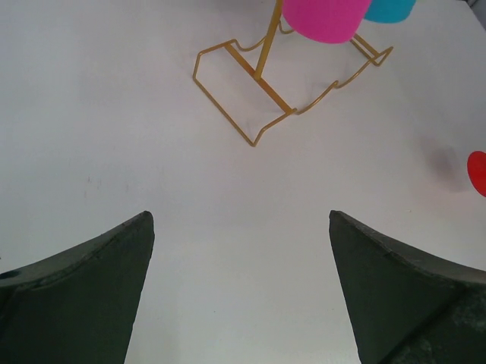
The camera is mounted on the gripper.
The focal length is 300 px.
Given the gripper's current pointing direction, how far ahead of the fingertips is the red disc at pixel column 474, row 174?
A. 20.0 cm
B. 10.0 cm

A.

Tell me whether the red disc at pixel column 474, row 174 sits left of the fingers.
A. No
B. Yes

A.

